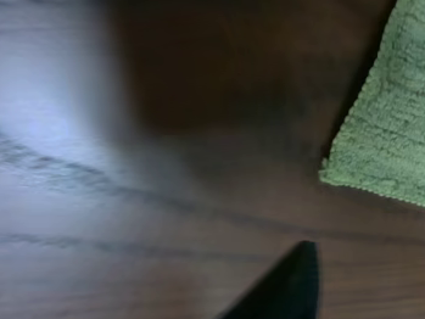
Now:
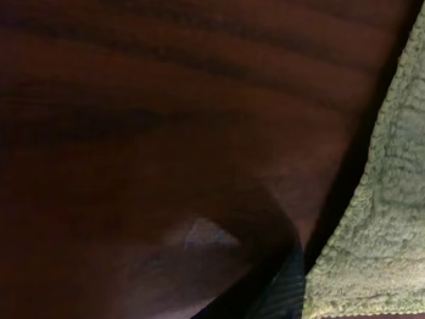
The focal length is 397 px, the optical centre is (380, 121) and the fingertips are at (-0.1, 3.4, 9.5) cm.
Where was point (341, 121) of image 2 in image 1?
[361, 22]
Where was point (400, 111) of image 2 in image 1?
[405, 18]
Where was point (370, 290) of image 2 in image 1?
[382, 171]
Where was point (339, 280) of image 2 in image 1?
[357, 148]
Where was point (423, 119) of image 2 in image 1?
[423, 29]
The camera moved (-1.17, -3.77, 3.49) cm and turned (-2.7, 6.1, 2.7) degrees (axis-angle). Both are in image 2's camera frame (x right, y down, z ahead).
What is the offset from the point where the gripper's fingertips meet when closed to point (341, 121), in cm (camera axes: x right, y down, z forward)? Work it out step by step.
Match in image 1: (361, 22)
Lens distortion: small
With the camera's turn undone = (361, 22) rotated by (2.7, -6.1, -2.7) degrees = (312, 3)
Disparity in y = 3 - 121 = -118 px
Pixels from centre = 3 - 121 = -118 px
Depth = (focal length * move down - pixels from centre * move ahead) / disparity = (397 * (-3.77) - (-118) * 3.49) / (-118) = (-1496.69 - (-411.82)) / (-118) = -1084.87 / (-118) = 9.2 cm
Right of the camera = (x - centre x) * depth / focal length = (341 - 380) * 9.2 / 397 = -0.9 cm
Down from the camera = (y - centre y) * depth / focal length = (121 - 121) * 9.2 / 397 = 0.0 cm
Offset = (right, down, depth) - fingertips = (-0.9, 0.0, 9.2) - (-0.1, 3.4, 9.5) = (-0.8, -3.4, -0.3) cm
Between the fingers? no
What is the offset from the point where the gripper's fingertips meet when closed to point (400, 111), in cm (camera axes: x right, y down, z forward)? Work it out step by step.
Match in image 1: (405, 18)
Lens distortion: small
With the camera's turn undone = (405, 18) rotated by (2.7, -6.1, -2.7) degrees = (357, -2)
Disparity in y = -2 - 111 = -113 px
Pixels from centre = -2 - 121 = -123 px
Depth = (focal length * move down - pixels from centre * move ahead) / disparity = (397 * (-3.77) - (-123) * 3.49) / (-113) = (-1496.69 - (-429.27)) / (-113) = -1067.42 / (-113) = 9.4 cm
Right of the camera = (x - centre x) * depth / focal length = (400 - 380) * 9.4 / 397 = 0.5 cm
Down from the camera = (y - centre y) * depth / focal length = (111 - 121) * 9.4 / 397 = -0.2 cm
Offset = (right, down, depth) - fingertips = (0.5, -0.2, 9.4) - (-0.1, 3.4, 9.5) = (0.6, -3.6, -0.1) cm
Between the fingers? no
